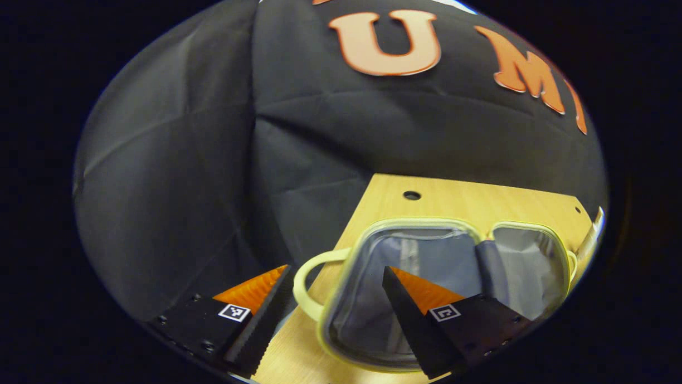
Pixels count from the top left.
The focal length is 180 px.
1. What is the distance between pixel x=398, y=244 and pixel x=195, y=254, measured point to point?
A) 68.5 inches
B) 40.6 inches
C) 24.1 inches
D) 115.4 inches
C)
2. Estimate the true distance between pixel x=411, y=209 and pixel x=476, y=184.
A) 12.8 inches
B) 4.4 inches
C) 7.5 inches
A)
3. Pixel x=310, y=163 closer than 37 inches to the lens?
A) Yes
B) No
A)
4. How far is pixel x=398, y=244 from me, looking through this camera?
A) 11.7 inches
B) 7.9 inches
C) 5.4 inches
A)
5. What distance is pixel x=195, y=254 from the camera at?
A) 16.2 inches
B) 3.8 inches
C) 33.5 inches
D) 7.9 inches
A)
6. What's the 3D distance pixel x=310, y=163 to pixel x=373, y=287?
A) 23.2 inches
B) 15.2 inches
A)
